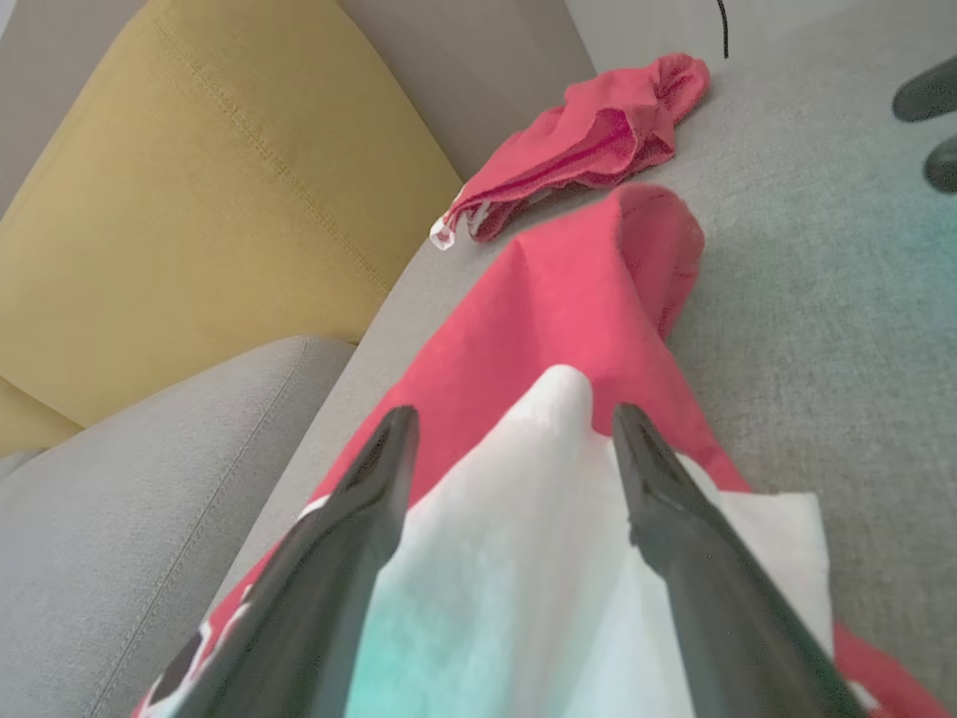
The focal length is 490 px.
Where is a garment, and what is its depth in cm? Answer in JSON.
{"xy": [599, 138], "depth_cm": 25.6}
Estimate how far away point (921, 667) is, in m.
0.085
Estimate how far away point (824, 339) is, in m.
0.142
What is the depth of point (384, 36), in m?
0.638
